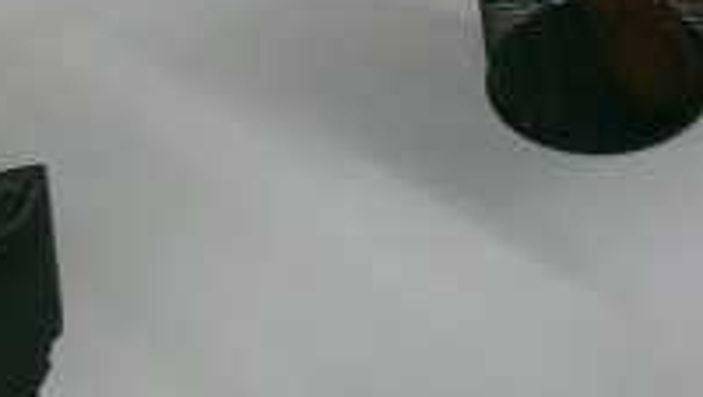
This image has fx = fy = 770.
How far into the scene is the spot at pixel (x=462, y=272), counting from the camera?
25.0 centimetres
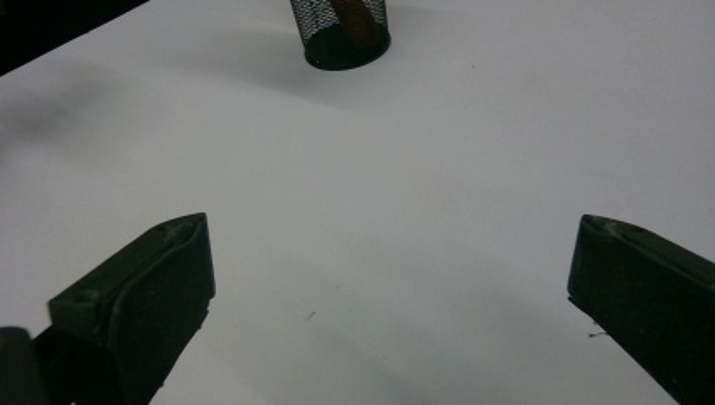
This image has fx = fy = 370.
How far into the scene is the spot at pixel (x=489, y=152), counting from the camera?
23.0 centimetres
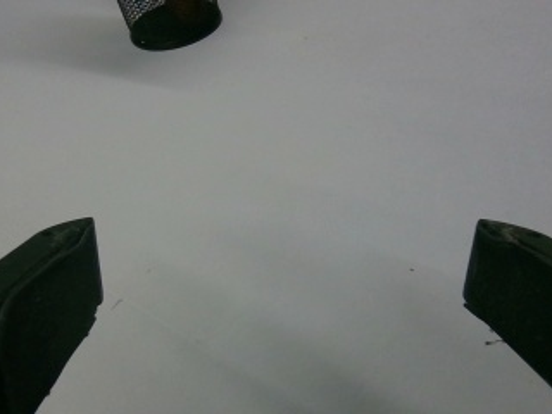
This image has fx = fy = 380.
How far into the scene is the spot at pixel (x=347, y=330), counting from the camera?
14.1 centimetres
